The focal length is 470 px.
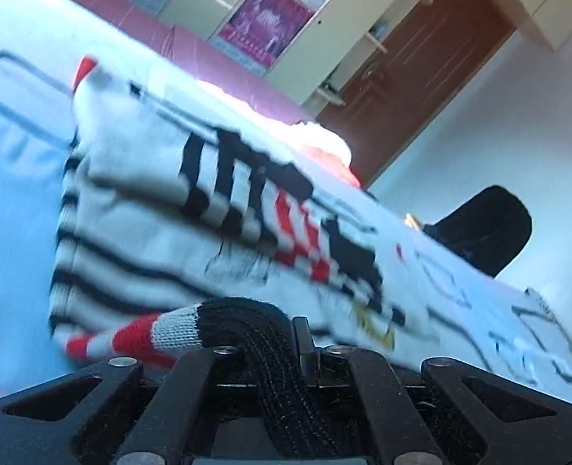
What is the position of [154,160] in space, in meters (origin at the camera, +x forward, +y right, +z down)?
(0.383, -0.109, -0.060)

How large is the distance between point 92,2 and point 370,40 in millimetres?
2179

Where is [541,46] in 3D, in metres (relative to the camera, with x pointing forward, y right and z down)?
(3.224, 2.078, -1.473)

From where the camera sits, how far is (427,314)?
0.575m

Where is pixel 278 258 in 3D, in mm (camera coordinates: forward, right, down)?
(439, -7, 24)

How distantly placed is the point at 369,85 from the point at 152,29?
85.64 inches

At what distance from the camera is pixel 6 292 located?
20.8 cm

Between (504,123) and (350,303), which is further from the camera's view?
(504,123)

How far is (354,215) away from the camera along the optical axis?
0.688m

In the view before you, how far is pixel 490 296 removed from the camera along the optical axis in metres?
0.928

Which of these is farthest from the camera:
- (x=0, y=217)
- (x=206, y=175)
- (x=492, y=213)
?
(x=492, y=213)

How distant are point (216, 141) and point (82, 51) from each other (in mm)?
190

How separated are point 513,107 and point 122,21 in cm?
290.8

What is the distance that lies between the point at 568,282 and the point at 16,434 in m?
3.020

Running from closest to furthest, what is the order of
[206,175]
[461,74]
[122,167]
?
1. [122,167]
2. [206,175]
3. [461,74]

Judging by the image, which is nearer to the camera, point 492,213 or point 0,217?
point 0,217

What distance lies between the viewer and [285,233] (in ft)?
1.490

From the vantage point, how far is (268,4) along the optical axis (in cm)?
265.9

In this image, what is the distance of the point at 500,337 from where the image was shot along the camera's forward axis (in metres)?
0.747

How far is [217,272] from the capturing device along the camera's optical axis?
355mm

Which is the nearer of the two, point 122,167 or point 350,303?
point 122,167

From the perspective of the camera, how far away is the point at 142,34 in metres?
1.758

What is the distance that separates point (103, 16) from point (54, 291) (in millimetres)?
1731
